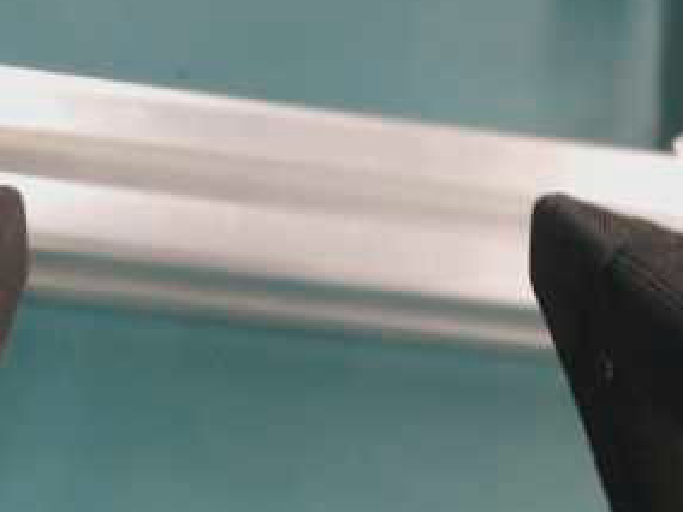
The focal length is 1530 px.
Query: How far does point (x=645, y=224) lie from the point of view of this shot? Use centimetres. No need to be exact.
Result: About 15 centimetres from the camera.
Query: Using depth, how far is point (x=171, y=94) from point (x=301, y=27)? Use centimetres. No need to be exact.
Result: My estimate is 5 centimetres.
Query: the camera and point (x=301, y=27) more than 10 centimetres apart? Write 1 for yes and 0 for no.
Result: 1
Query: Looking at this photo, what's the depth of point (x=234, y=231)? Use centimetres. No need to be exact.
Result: 24 centimetres from the camera.
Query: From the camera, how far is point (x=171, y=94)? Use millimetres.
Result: About 246 millimetres.
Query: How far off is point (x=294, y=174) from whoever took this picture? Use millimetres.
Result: I'd say 247 millimetres.
